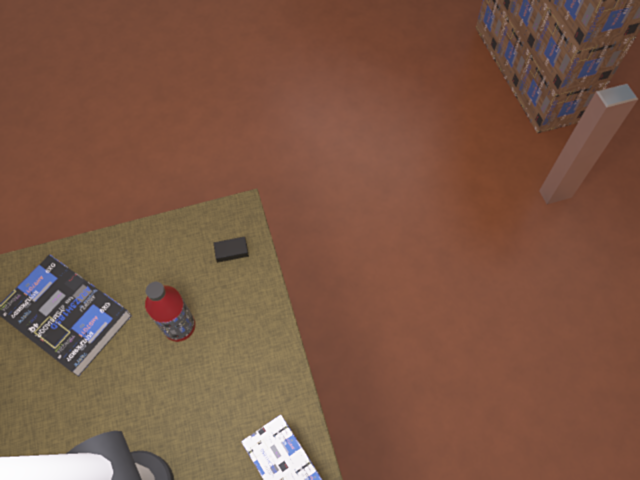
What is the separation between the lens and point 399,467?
1669 millimetres

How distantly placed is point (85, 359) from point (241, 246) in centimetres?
35.9

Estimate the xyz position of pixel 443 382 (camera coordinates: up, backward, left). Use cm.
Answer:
(-42.8, -177.8, -37.1)

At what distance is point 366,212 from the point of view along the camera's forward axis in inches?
81.03

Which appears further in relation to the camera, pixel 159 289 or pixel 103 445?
pixel 159 289

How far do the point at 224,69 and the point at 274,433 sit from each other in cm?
175.1

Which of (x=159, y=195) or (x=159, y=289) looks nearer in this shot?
(x=159, y=289)

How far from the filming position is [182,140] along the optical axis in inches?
87.34

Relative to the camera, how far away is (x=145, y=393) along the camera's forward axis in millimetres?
1083

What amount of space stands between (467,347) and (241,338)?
3.068 ft

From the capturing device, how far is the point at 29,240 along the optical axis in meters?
2.03

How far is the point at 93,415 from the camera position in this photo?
1067mm

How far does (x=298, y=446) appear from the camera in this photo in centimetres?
97.0

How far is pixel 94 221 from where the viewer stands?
6.766 ft

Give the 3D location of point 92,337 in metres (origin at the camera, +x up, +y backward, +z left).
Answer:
(-0.182, -1.103, 0.424)

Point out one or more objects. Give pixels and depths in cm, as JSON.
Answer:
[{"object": "box", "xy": [231, 249], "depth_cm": 119.5}, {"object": "bottle", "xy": [169, 312], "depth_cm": 101.5}]

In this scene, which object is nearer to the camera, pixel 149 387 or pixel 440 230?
pixel 149 387

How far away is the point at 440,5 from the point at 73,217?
171.7 centimetres
